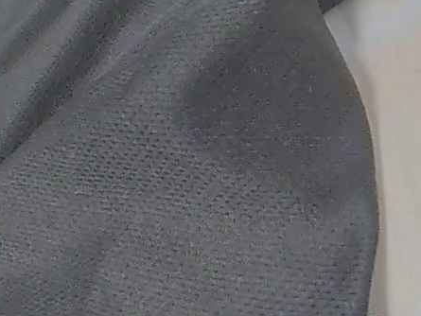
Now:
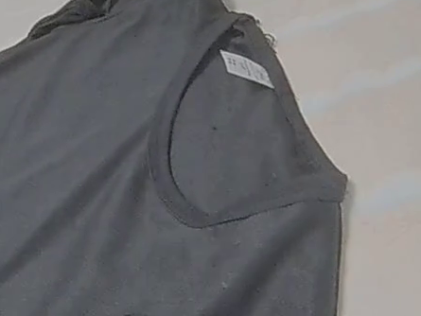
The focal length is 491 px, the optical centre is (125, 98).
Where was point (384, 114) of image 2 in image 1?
out of view
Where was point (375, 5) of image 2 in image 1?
out of view
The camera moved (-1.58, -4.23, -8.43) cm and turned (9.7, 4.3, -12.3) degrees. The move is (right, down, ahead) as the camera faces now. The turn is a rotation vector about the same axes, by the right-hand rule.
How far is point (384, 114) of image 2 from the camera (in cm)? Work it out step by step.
Same point in image 1: out of view, so can't triangulate
Depth by eye ≈ 22.8 cm
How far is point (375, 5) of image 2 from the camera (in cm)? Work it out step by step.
Same point in image 1: out of view, so can't triangulate
Depth by eye ≈ 30.2 cm
